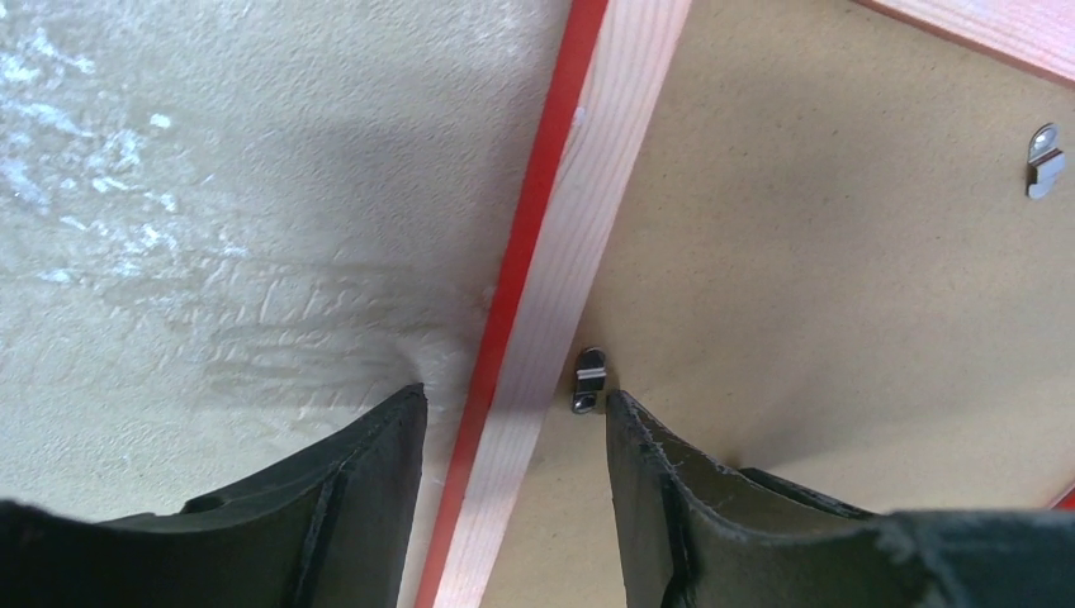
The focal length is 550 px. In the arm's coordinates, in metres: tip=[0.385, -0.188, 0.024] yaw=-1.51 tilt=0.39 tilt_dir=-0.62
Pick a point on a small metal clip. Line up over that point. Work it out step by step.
Small metal clip: at (1046, 161)
Where the gripper would land: (516, 398)
Error right in the image ~ 0.155 m
Error up in the image ~ 0.057 m
Image right, in the arm's axes = (cos(yaw), sin(yaw)) = (cos(-1.51), sin(-1.51)) = (0.061, -0.998)
Image up, in the arm's axes = (-sin(yaw), cos(yaw)) = (0.998, 0.061)
Move = error right * image right + error up * image up = 0.155 * (0.061, -0.998) + 0.057 * (0.998, 0.061) = (0.066, -0.151) m
Target = tip + move = (0.385, -0.188) + (0.066, -0.151) = (0.451, -0.339) m
Length of the move = sqrt(0.066**2 + (-0.151)**2) = 0.165 m
Lined up before moving (within 0.02 m)? 0.165 >= 0.02, so no
